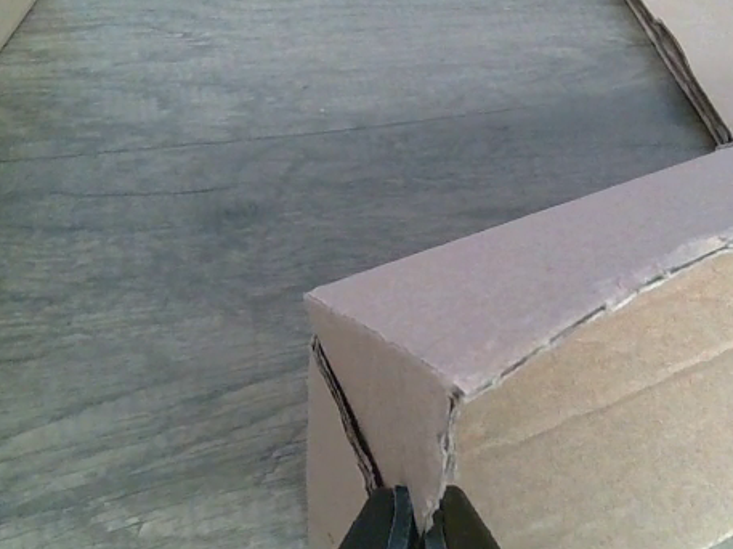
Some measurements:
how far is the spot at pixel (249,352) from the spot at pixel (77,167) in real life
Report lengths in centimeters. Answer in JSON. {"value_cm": 14.3}
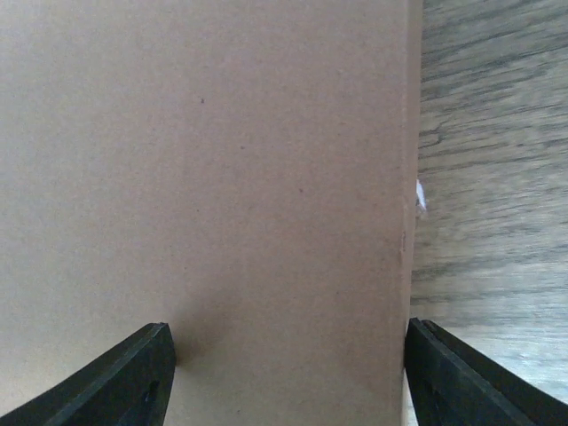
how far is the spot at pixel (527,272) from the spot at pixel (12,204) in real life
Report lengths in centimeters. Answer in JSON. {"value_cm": 17.5}
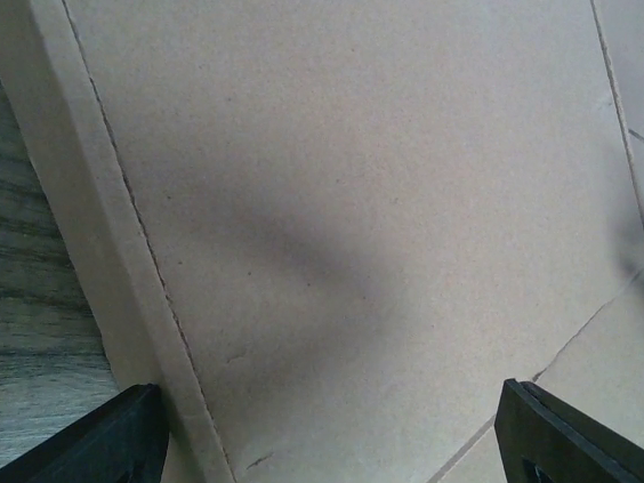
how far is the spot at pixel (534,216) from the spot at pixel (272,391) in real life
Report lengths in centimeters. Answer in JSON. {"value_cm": 14.2}
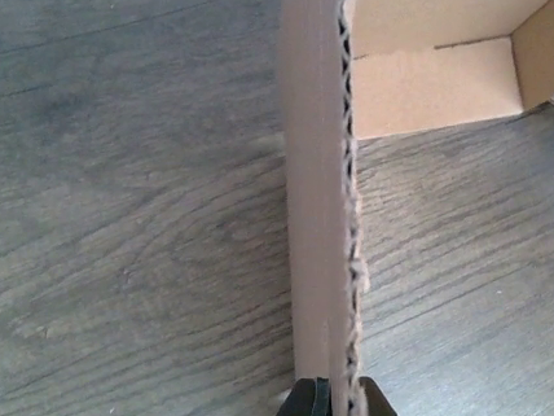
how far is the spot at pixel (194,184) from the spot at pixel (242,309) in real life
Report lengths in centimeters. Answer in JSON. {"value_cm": 9.9}
